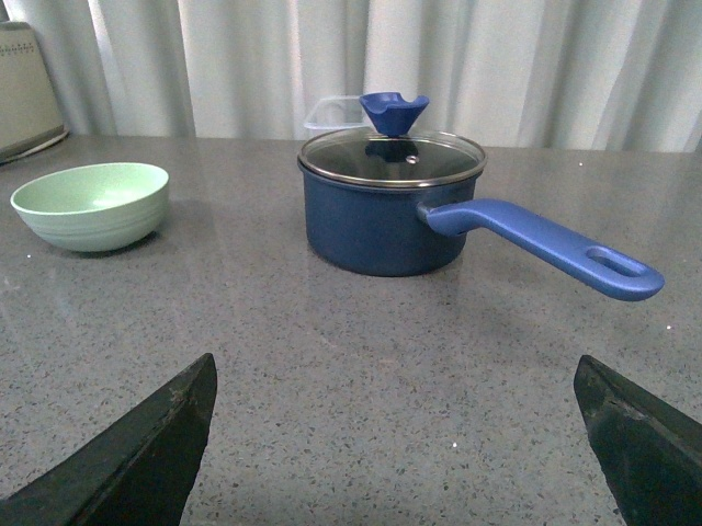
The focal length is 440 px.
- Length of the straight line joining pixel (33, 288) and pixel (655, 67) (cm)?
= 92.1
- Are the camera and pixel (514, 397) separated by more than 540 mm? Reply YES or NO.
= NO
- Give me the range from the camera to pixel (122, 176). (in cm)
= 47.7
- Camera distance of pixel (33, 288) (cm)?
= 37.1
